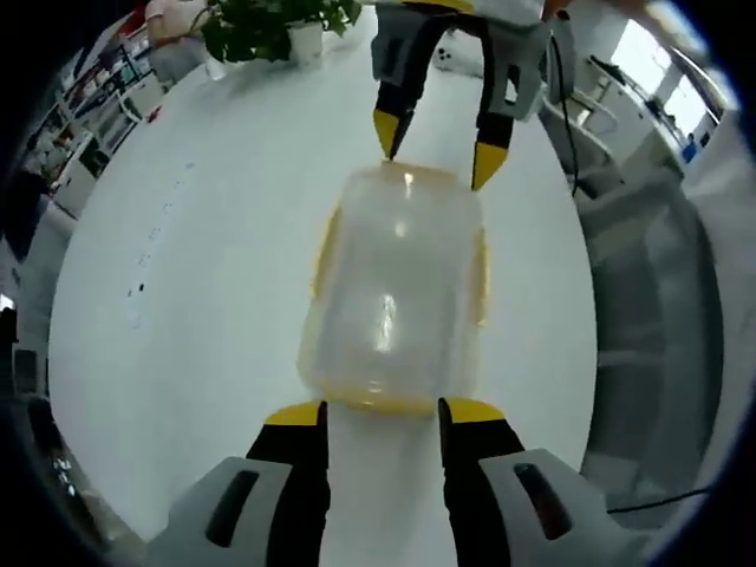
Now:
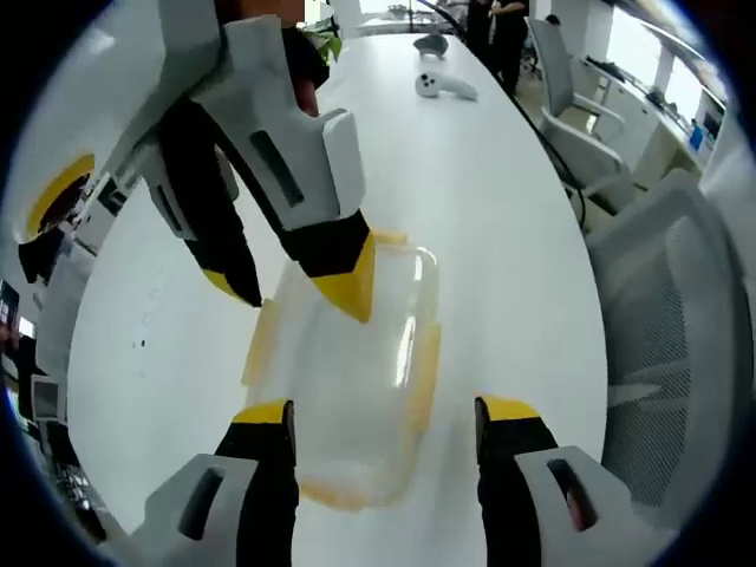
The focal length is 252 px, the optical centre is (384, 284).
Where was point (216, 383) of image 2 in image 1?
[235, 319]
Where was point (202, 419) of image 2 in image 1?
[215, 362]
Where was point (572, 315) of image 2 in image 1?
[567, 268]
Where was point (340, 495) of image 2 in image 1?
[375, 427]
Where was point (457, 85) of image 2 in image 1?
[470, 63]
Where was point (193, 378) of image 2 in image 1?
[204, 318]
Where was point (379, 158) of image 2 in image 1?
hidden
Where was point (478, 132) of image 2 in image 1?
hidden
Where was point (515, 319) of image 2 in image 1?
[523, 263]
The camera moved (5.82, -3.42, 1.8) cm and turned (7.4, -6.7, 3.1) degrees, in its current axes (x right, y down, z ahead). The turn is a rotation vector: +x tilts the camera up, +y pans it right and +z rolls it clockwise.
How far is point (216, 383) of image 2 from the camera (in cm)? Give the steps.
Match in image 1: (235, 319)
Lens distortion: too large to triangulate
Estimated depth ≈ 20.8 cm
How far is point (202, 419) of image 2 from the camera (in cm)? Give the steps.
Match in image 1: (215, 362)
Lens distortion: too large to triangulate
Estimated depth ≈ 19.0 cm
